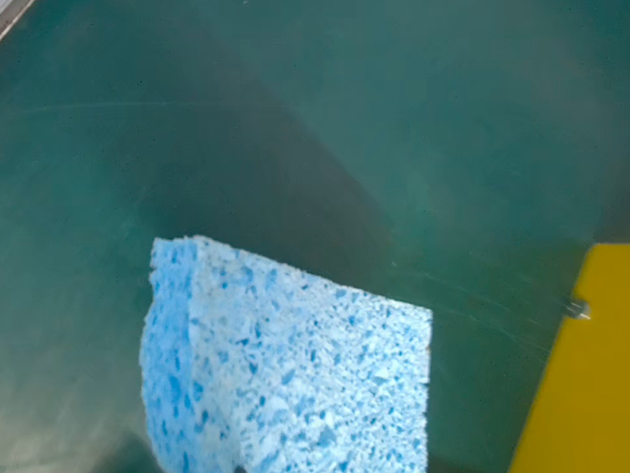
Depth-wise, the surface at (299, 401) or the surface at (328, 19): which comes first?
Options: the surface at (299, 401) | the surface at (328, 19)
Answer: the surface at (299, 401)
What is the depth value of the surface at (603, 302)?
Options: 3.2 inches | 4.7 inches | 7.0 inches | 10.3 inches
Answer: 10.3 inches
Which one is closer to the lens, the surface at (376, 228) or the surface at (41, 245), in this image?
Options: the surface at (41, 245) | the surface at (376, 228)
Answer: the surface at (41, 245)
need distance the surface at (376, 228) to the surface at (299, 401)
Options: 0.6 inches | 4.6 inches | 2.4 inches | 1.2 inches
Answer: 4.6 inches
